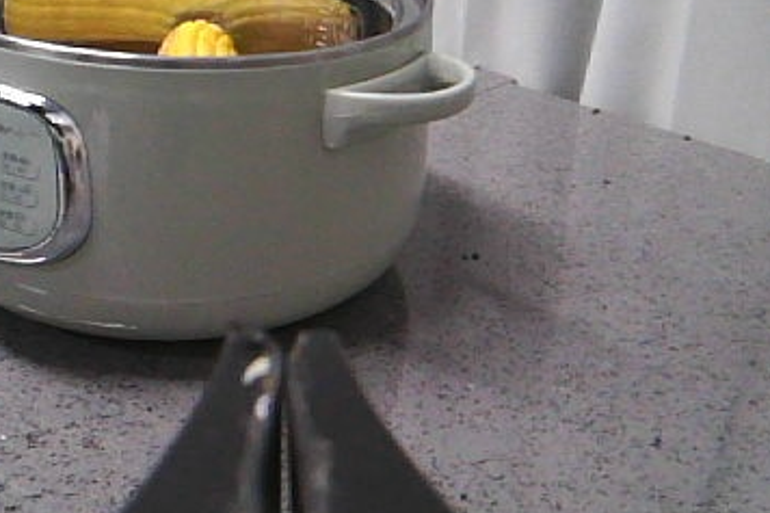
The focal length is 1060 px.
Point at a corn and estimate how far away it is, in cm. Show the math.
Position in the image: (197, 35)
Edge pixels: (165, 37), (230, 37)
Span in the image = 230 - 165 = 65 px
Physical span ≈ 3.4 cm
Distance from the camera = focal length * physical span / span in the image = 1060 * 3.4 / 65 = 55.4 cm
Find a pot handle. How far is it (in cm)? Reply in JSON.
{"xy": [433, 96], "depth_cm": 40.1}
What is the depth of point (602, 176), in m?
0.64
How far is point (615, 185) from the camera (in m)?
0.63
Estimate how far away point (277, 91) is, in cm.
39.3
